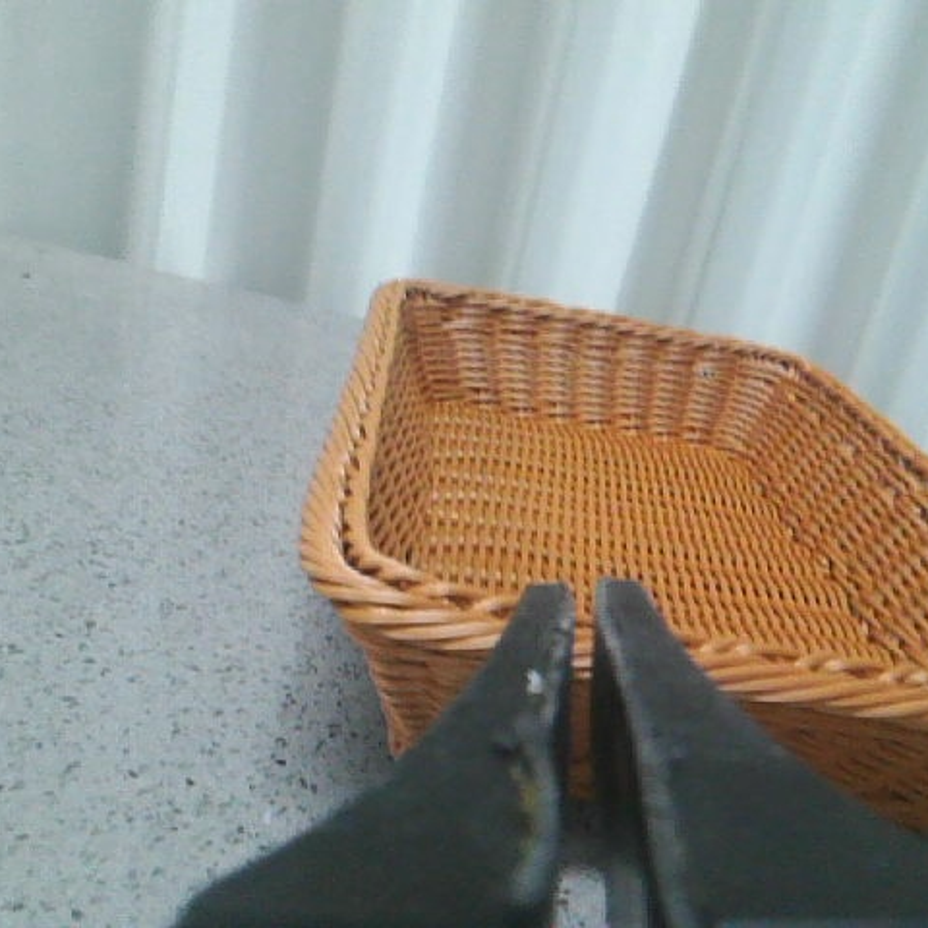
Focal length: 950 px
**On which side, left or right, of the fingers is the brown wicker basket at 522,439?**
Left.

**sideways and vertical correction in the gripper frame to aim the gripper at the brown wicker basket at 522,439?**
Left: 0.023 m, then down: 0.096 m.

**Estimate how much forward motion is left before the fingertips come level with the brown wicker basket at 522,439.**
Approximately 0.332 m.

